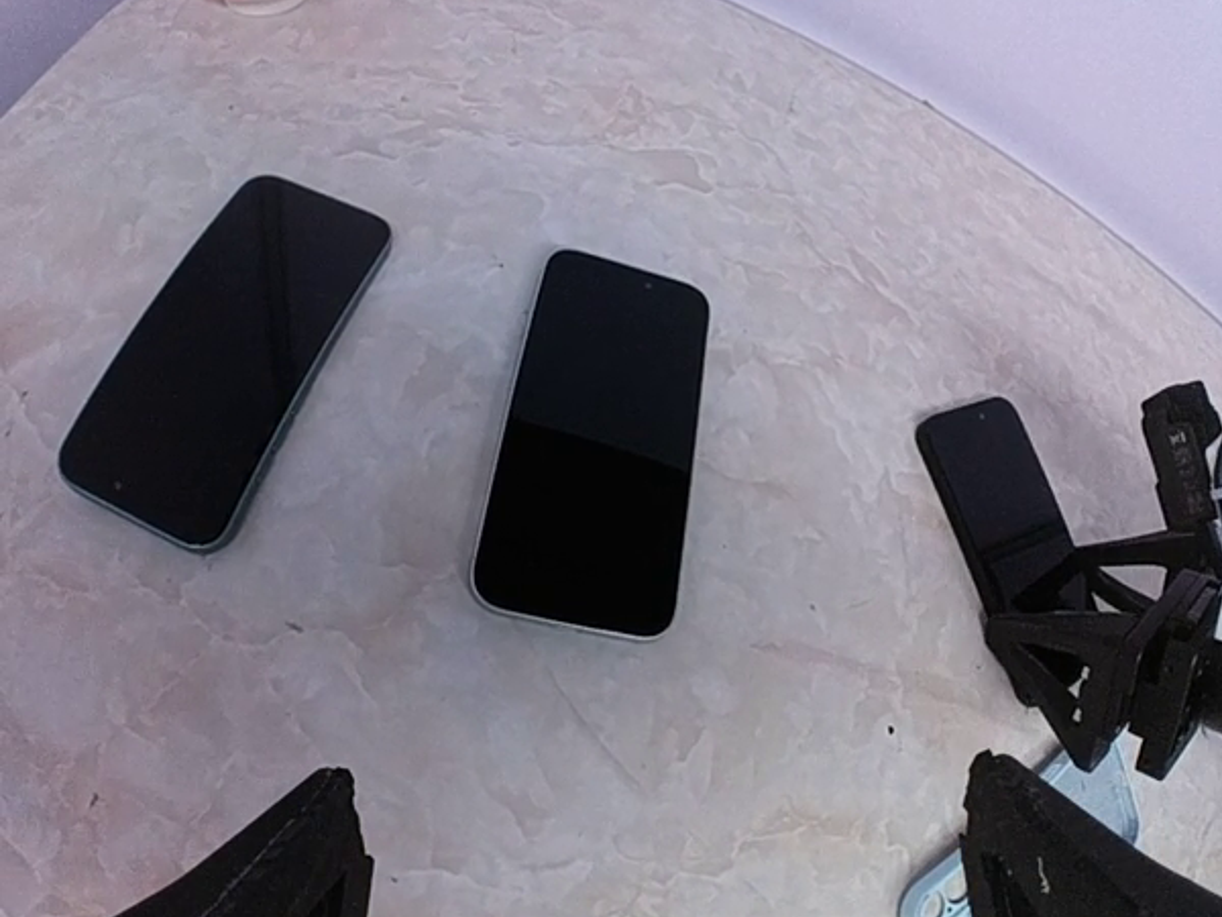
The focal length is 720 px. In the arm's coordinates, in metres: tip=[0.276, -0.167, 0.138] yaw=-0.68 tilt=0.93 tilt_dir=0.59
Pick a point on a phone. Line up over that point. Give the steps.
Phone: pixel (170, 445)
Where the gripper would land: (506, 780)
Offset right in the image ≈ -0.122 m
Offset up in the image ≈ 0.094 m
Image right, in the arm's axes = (cos(yaw), sin(yaw)) = (cos(-0.68), sin(-0.68)) = (0.778, -0.629)
Image up, in the arm's axes = (-sin(yaw), cos(yaw)) = (0.629, 0.778)
Move = offset right × image right + offset up × image up = -0.122 × (0.778, -0.629) + 0.094 × (0.629, 0.778) = (-0.036, 0.150) m
Goal = tip + move = (0.276, -0.167) + (-0.036, 0.150) = (0.240, -0.017) m
Distance to move = √((-0.036)² + 0.150²) = 0.154 m
Lined up before the move (within 0.02 m)? 0.154 ≥ 0.02, so no
